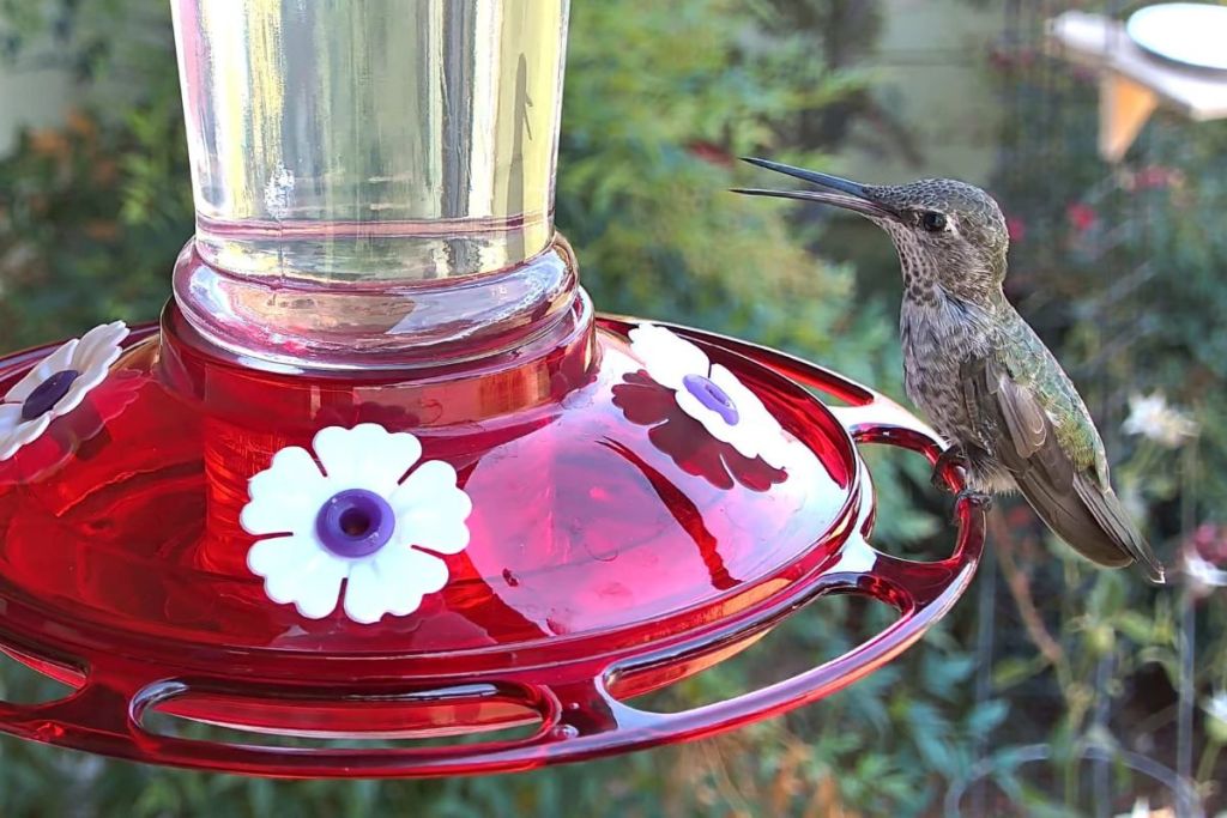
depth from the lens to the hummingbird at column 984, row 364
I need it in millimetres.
321
